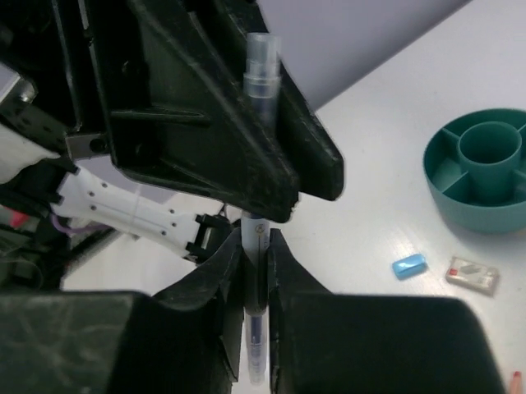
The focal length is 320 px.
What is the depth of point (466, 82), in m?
0.568
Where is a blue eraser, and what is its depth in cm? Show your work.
Location: (412, 266)
Edges: (394, 272), (425, 260)
Span in the image = sqrt((425 - 394)^2 + (272 - 260)^2) = 33 px
Real span ≈ 4.4 cm
Depth = focal length * real span / span in the image = 320 * 4.4 / 33 = 42.7 cm
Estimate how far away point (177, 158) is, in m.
0.116
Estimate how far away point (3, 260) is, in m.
2.076
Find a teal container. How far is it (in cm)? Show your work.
Location: (477, 188)
Edges: (475, 112), (475, 230)
Span in the image = 230 - 112 = 118 px
Real span ≈ 15.8 cm
Depth = focal length * real span / span in the image = 320 * 15.8 / 118 = 42.8 cm
